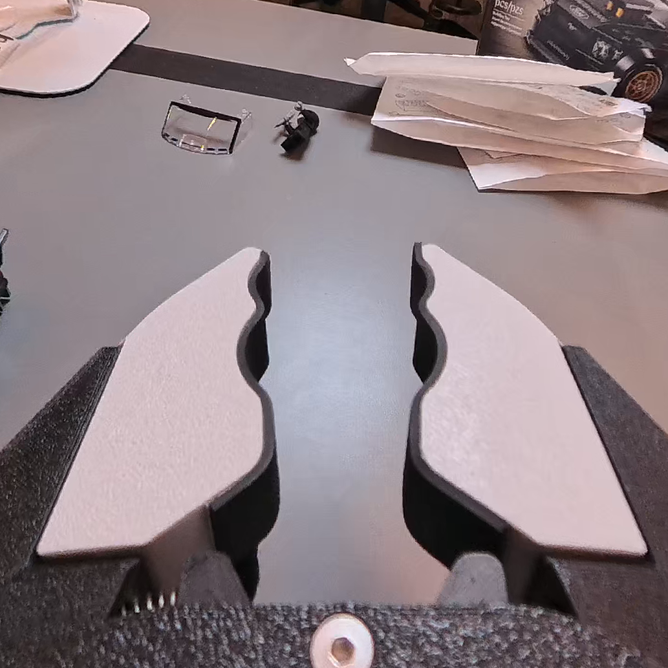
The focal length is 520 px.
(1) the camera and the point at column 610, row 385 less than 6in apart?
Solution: yes
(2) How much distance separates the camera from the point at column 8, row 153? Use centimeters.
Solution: 29.4cm
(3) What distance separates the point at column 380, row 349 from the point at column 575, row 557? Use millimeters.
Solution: 169mm
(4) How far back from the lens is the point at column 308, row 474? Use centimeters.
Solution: 19.2cm
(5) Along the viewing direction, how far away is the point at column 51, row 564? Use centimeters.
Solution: 6.4cm
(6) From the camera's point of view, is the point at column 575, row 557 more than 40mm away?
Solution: yes
